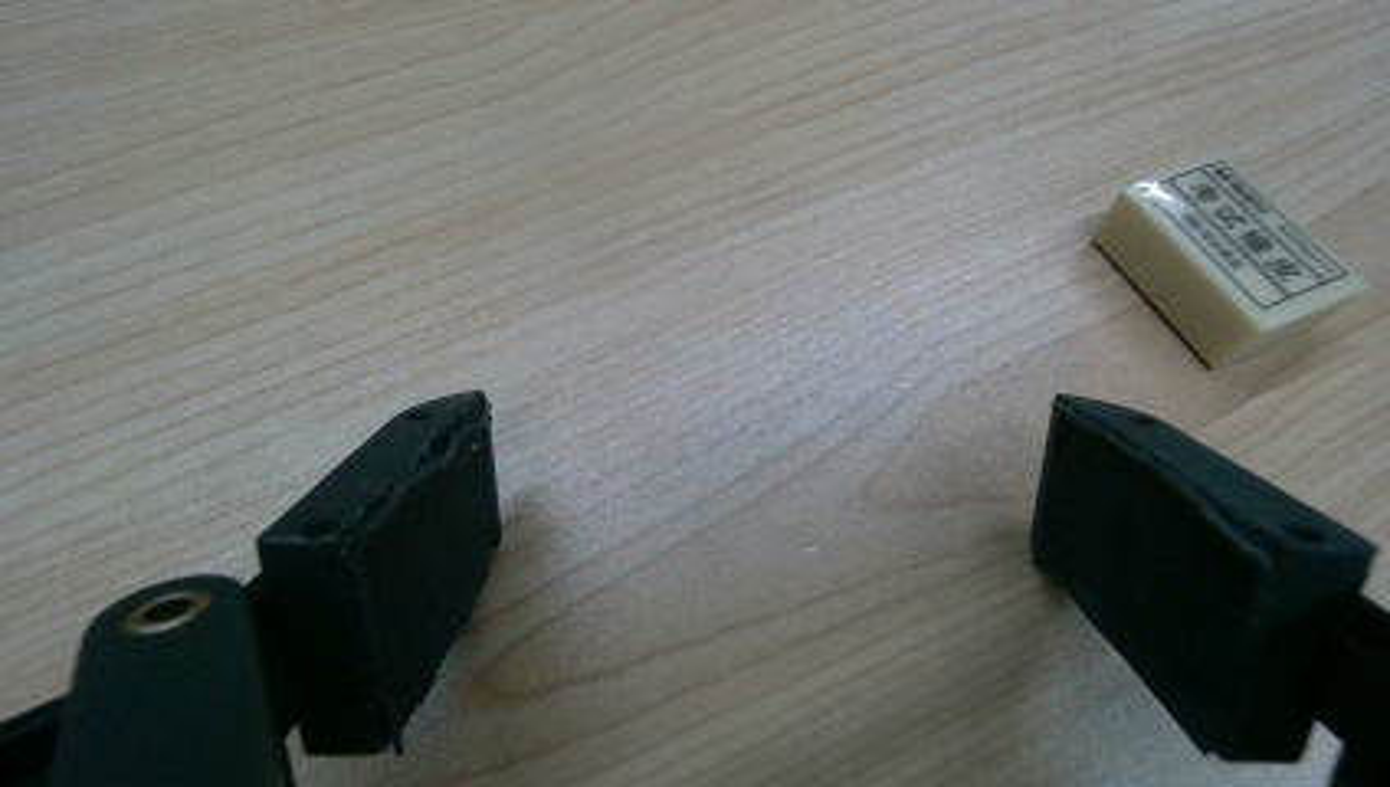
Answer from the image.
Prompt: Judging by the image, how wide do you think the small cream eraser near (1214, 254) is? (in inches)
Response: 1.3 in, roughly.

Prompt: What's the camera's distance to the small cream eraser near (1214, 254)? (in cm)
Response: Approximately 11.0 cm.

